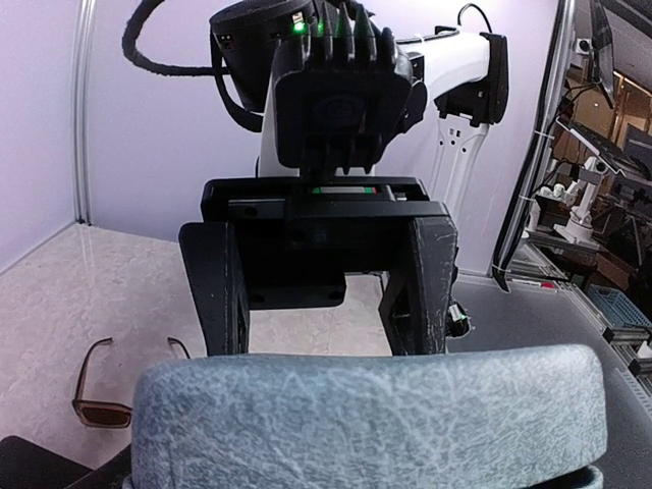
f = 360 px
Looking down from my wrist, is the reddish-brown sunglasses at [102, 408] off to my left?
yep
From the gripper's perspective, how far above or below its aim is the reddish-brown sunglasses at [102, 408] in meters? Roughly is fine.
In the gripper's frame, the reddish-brown sunglasses at [102, 408]'s up/down displacement from the approach line is 0.19 metres down.
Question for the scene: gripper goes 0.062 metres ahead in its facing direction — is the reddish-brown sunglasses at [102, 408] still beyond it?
yep
